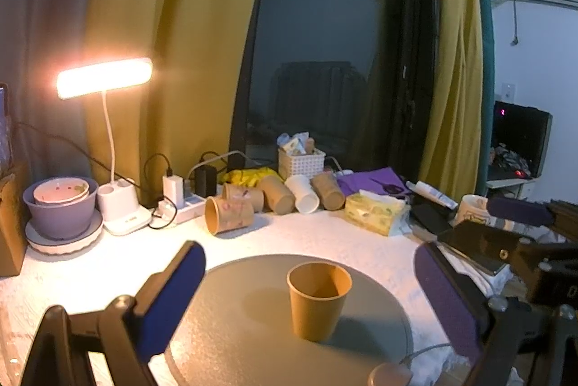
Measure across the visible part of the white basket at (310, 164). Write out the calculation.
Physical span: about 11.7 cm
Edge pixels: (278, 164), (324, 164)
Span in pixels = 324 - 278 = 46 px
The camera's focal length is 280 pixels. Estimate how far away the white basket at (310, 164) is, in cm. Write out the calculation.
Distance from the camera = focal length * physical span / span in pixels = 280 * 11.7 / 46 = 71.2 cm
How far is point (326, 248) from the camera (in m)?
0.497
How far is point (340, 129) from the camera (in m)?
1.119
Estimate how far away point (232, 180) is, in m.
0.657
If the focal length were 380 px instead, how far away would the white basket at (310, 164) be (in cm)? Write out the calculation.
Distance from the camera = focal length * physical span / span in pixels = 380 * 11.7 / 46 = 96.7 cm
